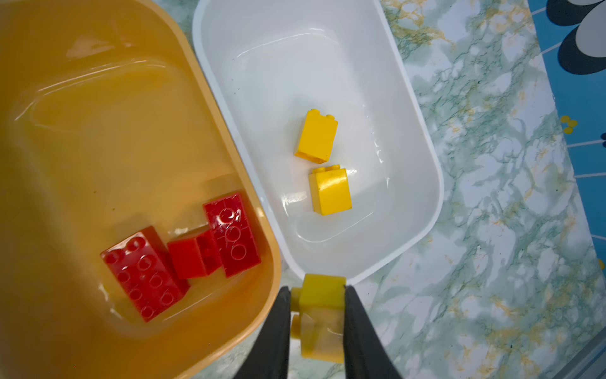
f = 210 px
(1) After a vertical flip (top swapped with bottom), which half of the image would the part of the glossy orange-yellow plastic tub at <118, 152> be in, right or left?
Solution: left
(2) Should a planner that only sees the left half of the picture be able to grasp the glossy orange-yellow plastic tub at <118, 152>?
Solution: yes
